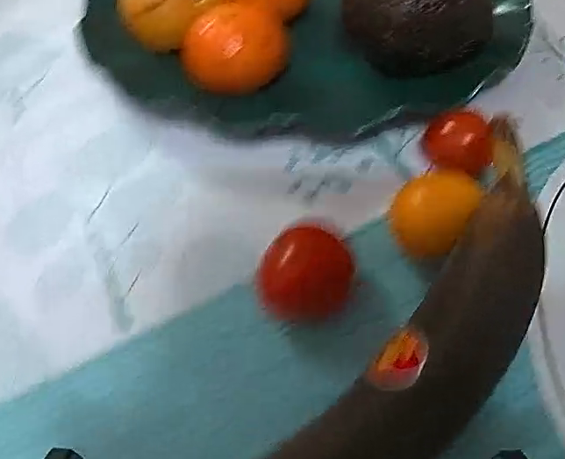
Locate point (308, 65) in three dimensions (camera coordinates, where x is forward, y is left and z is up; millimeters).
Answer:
(251, -12, 79)

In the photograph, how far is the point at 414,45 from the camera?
0.212m

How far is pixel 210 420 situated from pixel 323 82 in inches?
6.18

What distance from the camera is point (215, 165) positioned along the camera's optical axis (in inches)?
9.00

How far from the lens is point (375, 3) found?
209 millimetres

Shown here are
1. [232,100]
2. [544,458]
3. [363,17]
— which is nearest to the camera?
[544,458]

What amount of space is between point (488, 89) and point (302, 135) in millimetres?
95

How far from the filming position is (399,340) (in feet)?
0.512

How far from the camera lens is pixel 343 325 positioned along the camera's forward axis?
18.6 centimetres

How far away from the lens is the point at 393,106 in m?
0.220

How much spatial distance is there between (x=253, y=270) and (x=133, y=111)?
10.9cm

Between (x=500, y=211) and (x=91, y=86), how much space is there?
0.211 m

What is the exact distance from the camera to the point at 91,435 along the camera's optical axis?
0.559 ft

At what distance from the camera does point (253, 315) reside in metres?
0.190

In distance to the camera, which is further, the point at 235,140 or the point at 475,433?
the point at 235,140

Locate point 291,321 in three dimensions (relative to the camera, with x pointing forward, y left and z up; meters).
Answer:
(0.188, -0.003, -0.032)

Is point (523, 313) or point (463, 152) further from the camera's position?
point (463, 152)

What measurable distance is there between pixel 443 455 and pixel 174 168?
0.516ft

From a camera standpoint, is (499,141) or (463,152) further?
(463,152)

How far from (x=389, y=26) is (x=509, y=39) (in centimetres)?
6.7

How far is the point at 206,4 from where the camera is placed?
23.9 cm

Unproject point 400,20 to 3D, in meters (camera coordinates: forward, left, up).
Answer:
(0.207, -0.048, 0.087)

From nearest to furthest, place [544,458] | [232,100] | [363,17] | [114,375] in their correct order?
[544,458], [114,375], [363,17], [232,100]
